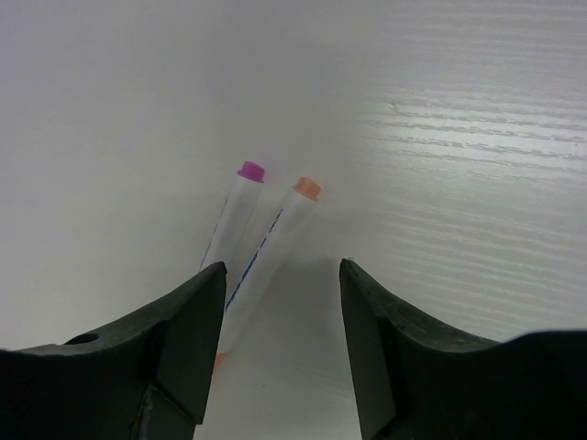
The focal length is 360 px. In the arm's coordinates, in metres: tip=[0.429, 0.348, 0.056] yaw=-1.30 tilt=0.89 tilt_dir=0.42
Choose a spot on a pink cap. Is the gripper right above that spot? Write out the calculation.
Pink cap: pixel (251, 171)
Where the gripper would land: (291, 264)
Offset right in the picture ≈ -0.016 m
Offset up in the picture ≈ 0.042 m
Picture right, in the arm's axes = (cos(yaw), sin(yaw)) = (cos(-1.30), sin(-1.30)) = (0.267, -0.964)
Picture up, in the arm's axes = (-sin(yaw), cos(yaw)) = (0.964, 0.267)
Move = offset right × picture right + offset up × picture up = -0.016 × (0.267, -0.964) + 0.042 × (0.964, 0.267) = (0.036, 0.027) m
Goal = tip + move = (0.429, 0.348) + (0.036, 0.027) = (0.465, 0.375) m
Distance to move = √(0.036² + 0.027²) = 0.045 m
Lined up (within 0.02 m)? 0.045 ≥ 0.02, so no
